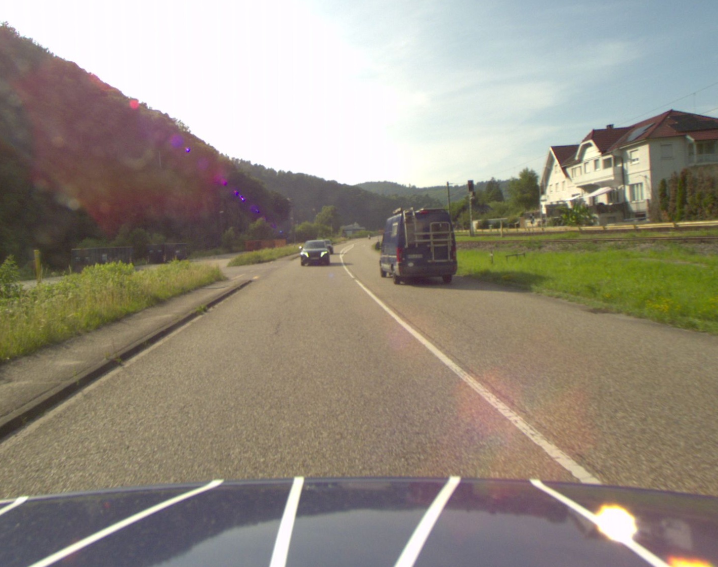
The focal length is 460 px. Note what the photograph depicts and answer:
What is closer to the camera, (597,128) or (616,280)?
(616,280)

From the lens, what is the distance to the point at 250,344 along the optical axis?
7.65m

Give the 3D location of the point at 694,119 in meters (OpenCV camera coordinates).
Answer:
(34.04, -17.20, 51.71)

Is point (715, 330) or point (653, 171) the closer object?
point (715, 330)

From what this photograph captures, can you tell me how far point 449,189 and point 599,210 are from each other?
18.0 m

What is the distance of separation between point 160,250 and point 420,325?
5599cm

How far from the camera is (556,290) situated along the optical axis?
1282 centimetres

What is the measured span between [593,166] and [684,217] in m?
23.3

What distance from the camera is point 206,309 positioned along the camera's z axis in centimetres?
1104

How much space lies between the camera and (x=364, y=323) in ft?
30.9

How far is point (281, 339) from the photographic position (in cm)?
797

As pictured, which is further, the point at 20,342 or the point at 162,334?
the point at 162,334

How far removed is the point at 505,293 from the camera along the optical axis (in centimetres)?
1385

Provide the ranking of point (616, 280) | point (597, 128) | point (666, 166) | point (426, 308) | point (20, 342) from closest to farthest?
point (20, 342) → point (426, 308) → point (616, 280) → point (666, 166) → point (597, 128)

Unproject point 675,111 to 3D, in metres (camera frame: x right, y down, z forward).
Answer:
(33.42, -18.77, 53.46)

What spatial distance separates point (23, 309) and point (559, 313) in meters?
10.4

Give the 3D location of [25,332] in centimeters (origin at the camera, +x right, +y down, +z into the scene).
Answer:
(-525, 78, 663)

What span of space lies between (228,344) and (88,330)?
2703mm

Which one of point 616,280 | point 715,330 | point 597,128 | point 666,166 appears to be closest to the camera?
point 715,330

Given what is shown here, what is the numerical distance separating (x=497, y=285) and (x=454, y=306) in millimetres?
4617

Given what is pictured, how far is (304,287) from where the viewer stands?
1697cm

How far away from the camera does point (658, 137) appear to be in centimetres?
4954

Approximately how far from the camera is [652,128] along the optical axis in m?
51.7
